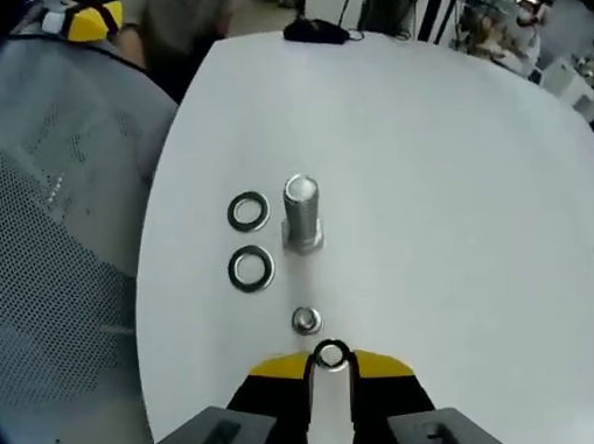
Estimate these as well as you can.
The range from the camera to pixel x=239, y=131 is 0.249 metres.
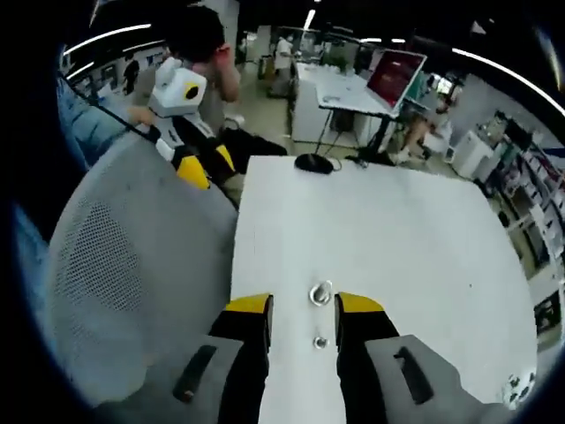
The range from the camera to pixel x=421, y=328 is 0.260 metres.
